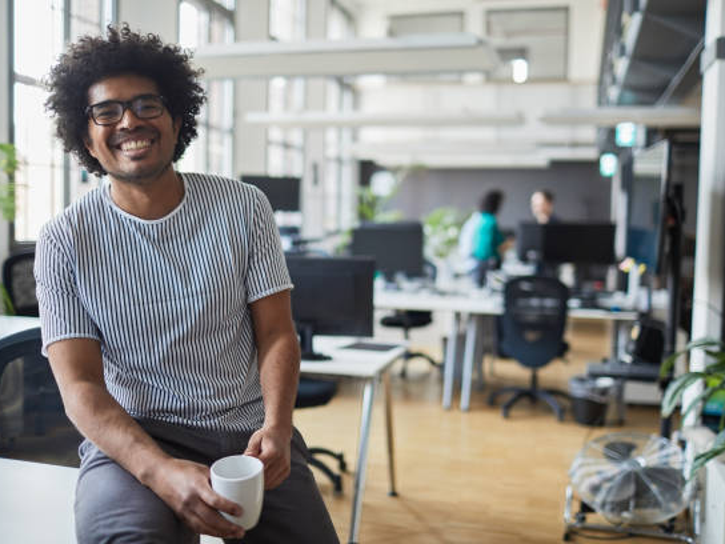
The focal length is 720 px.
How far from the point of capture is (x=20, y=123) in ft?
16.1

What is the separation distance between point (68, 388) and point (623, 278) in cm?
575

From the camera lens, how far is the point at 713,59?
3354mm

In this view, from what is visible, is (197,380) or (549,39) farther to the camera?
(549,39)

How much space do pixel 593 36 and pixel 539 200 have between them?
266 inches

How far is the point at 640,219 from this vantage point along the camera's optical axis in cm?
851

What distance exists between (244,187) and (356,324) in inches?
66.8

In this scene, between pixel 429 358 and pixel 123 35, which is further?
pixel 429 358

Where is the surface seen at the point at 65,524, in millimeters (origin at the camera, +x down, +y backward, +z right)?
(490, -1394, -576)

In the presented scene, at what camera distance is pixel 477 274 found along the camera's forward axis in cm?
663

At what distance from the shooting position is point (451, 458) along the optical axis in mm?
4176

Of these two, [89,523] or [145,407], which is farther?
[145,407]

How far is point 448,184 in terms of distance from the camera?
47.6 feet

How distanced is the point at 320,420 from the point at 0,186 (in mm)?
2411

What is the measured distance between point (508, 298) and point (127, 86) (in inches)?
152

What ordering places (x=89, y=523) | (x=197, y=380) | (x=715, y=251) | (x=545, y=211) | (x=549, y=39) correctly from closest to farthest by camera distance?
(x=89, y=523), (x=197, y=380), (x=715, y=251), (x=545, y=211), (x=549, y=39)

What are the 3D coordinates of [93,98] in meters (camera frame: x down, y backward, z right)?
(-0.39, -1.62, -0.60)

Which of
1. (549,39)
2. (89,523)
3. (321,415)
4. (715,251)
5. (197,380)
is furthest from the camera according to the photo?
(549,39)

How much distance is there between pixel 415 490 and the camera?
3.65 m

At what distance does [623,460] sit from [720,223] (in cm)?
122

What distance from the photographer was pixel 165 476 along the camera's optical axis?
1329 millimetres

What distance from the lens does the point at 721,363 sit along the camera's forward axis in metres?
2.44

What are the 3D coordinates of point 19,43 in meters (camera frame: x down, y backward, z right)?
(-1.52, -4.79, -2.29)
